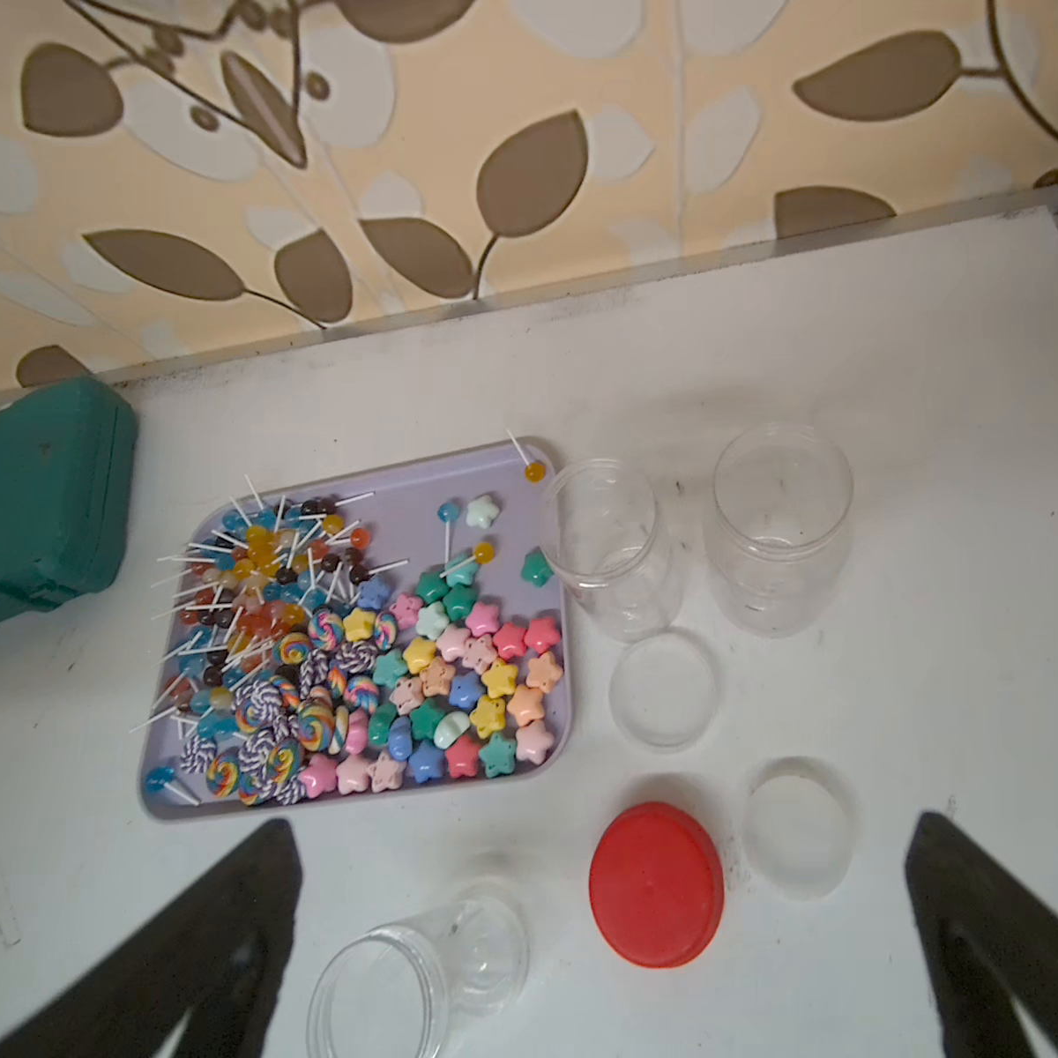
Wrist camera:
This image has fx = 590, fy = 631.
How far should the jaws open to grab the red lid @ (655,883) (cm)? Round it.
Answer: Somewhere near 7cm.
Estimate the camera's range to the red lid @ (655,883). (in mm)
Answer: That's 301mm.
